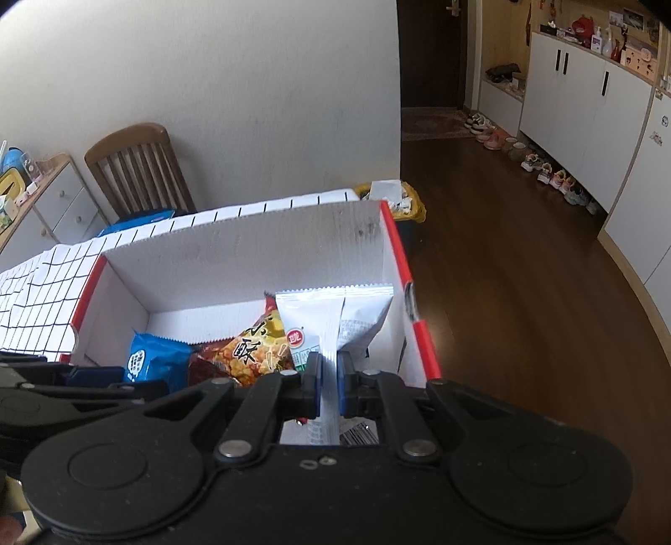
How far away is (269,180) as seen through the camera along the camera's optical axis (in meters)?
1.145

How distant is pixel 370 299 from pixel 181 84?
105.1cm

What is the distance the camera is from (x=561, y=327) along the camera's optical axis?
1034 millimetres

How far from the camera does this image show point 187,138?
94.5 cm

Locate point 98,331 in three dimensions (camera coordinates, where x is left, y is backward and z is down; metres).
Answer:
(0.215, -0.231, 0.042)

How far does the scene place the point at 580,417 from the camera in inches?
31.21

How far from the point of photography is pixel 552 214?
1.458 meters

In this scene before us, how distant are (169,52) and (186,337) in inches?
37.54

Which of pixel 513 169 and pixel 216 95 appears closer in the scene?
pixel 216 95

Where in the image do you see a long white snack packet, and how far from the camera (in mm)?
[323, 318], 155 mm

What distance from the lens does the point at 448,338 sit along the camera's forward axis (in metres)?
1.087

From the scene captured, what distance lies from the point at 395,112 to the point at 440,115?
1726mm

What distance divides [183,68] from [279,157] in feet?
1.613

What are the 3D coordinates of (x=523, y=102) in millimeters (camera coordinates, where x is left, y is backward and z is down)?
(-1360, -1593, -1289)

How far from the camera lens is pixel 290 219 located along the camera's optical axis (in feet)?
0.834

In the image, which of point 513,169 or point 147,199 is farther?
point 513,169

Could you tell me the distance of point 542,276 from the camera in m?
1.203

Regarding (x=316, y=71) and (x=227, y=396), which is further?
(x=316, y=71)

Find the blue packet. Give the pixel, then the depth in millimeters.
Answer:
(155, 360), 188 millimeters
